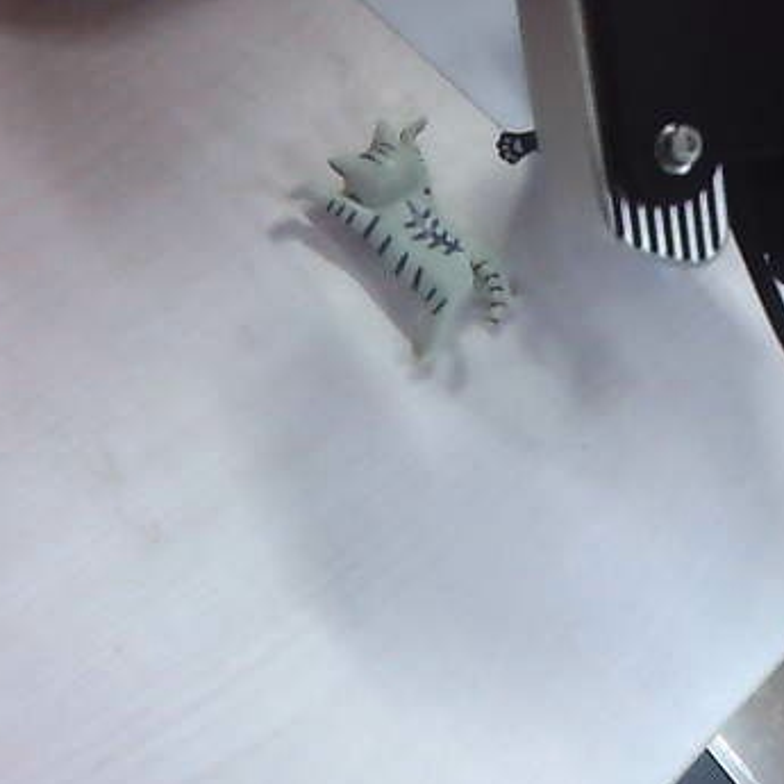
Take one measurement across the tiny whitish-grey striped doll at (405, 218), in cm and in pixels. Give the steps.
Physical size ≈ 4.6 cm
Endpoints: (367, 149), (458, 314)
Size in the image = √((458 − 367)² + (314 − 149)²) = 188 px
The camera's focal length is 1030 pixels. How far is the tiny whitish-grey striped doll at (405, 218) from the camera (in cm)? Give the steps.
Depth = focal length × physical size / size in the image = 1030 × 4.6 / 188 = 25.2 cm
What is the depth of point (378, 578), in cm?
25.4
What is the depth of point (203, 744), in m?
0.24
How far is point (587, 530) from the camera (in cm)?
27.6
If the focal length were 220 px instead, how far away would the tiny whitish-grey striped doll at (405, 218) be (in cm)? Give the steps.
Depth = focal length × physical size / size in the image = 220 × 4.6 / 188 = 5.4 cm
